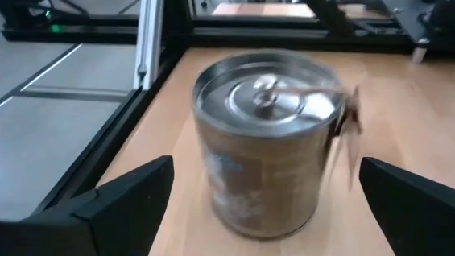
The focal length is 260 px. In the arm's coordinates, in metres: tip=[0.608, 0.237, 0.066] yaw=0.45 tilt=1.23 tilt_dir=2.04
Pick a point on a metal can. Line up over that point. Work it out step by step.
Metal can: at (265, 129)
Going straight down, the gripper lands at: (270, 250)
Error right in the image: about -0.002 m
Error up in the image: about 0.012 m
Image right, in the arm's axes = (cos(yaw), sin(yaw)) = (cos(0.45), sin(0.45)) = (0.900, 0.435)
Image up, in the arm's axes = (-sin(yaw), cos(yaw)) = (-0.435, 0.900)
Move = error right * image right + error up * image up = -0.002 * (0.900, 0.435) + 0.012 * (-0.435, 0.900) = (-0.007, 0.010) m
Goal = tip + move = (0.608, 0.237) + (-0.007, 0.010) = (0.601, 0.247) m
Distance to move = sqrt((-0.007)^2 + 0.010^2) = 0.012 m
Already lined up (within 0.02 m)? 0.012 < 0.02, so yes
